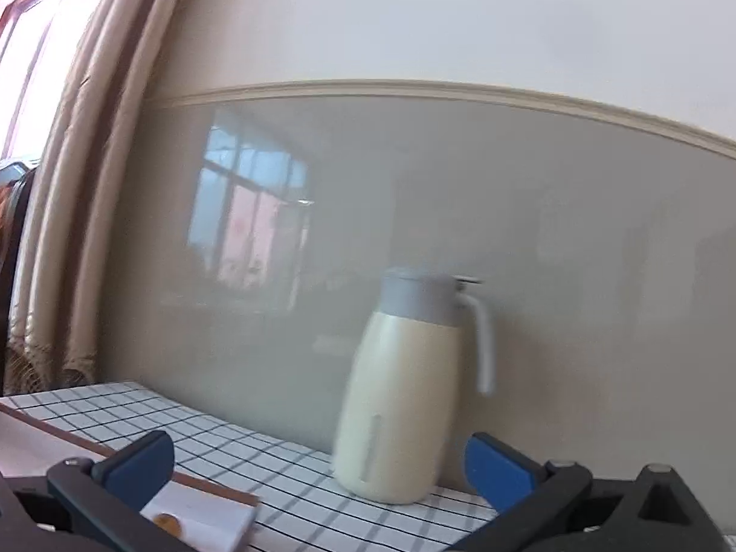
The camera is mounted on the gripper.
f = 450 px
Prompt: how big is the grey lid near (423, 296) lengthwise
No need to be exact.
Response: 87 mm.

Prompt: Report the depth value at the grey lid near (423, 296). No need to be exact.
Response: 487 mm.

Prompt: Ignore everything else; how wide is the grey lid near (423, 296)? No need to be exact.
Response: 54 mm.

